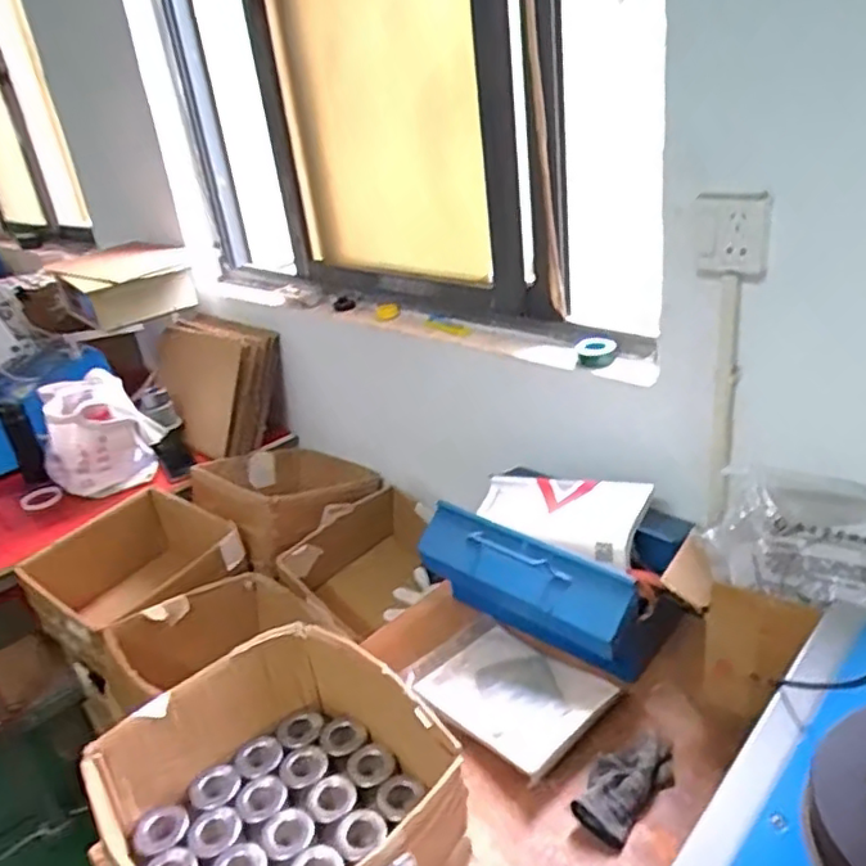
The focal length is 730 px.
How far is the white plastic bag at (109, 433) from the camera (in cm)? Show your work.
Edges: (101, 368), (101, 498)
Real span ≈ 29.2 cm
Span in pixels = 498 − 368 = 130 px
Depth = focal length × real span ÷ span in pixels = 730 × 29.2 ÷ 130 = 164.0 cm
